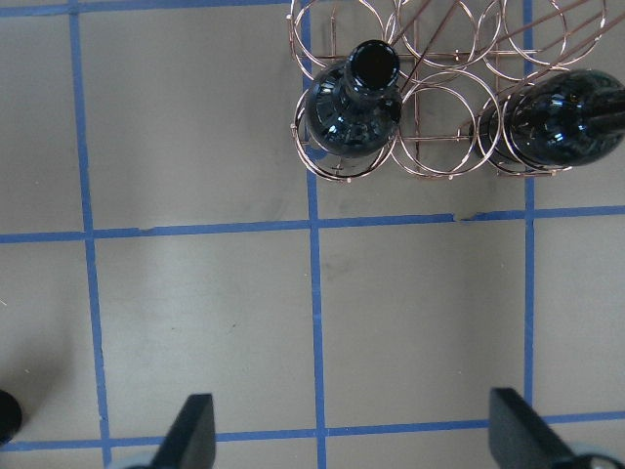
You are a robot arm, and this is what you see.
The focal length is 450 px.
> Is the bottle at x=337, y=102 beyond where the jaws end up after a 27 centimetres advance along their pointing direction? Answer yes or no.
No
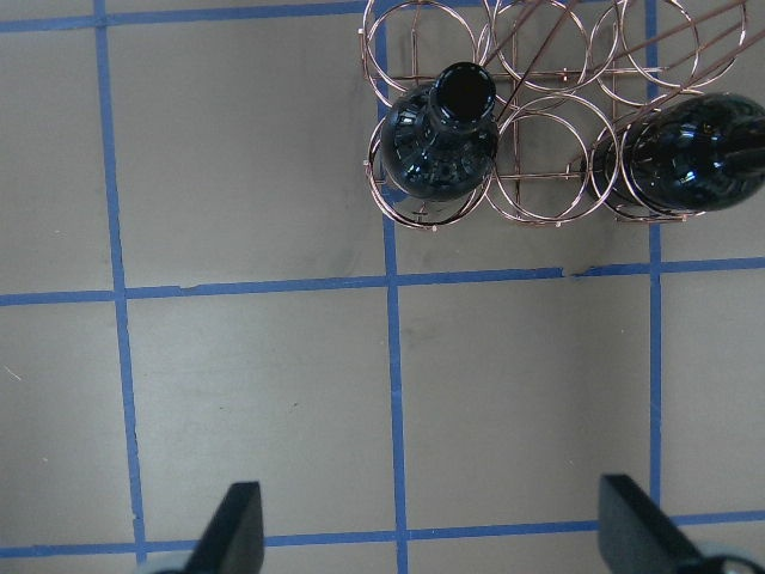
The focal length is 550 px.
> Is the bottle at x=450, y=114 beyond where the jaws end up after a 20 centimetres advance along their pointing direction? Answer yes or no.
No
